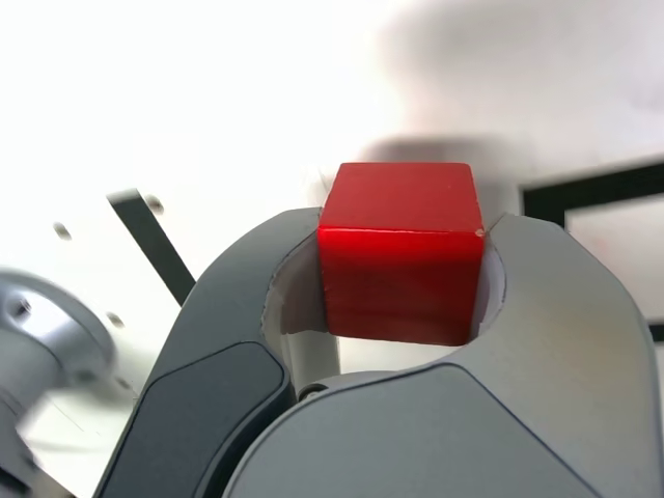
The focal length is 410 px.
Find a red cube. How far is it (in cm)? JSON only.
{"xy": [402, 232], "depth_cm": 9.4}
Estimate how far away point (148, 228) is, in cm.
21.1
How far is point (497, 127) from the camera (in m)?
0.156
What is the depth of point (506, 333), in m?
0.067
